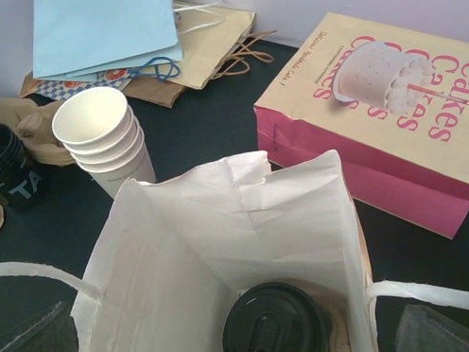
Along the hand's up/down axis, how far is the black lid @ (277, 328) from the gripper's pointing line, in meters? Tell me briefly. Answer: 0.152 metres down in the tool frame.
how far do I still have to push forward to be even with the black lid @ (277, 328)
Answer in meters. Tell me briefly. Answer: Around 0.149 metres forward.
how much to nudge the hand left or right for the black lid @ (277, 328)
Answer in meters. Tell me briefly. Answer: 0.036 metres to the right.
